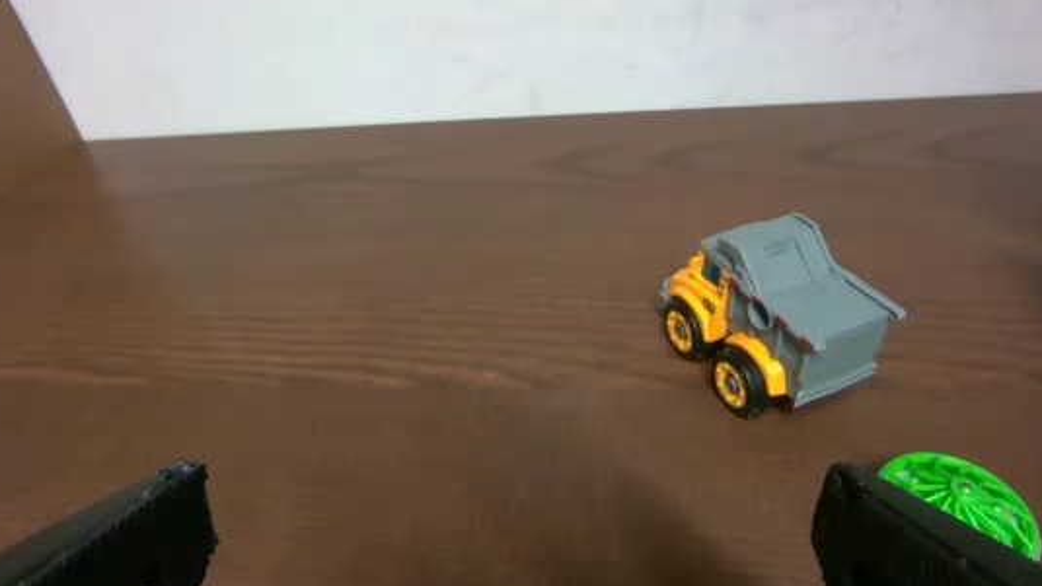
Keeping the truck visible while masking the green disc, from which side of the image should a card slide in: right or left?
right
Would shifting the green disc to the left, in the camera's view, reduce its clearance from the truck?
yes
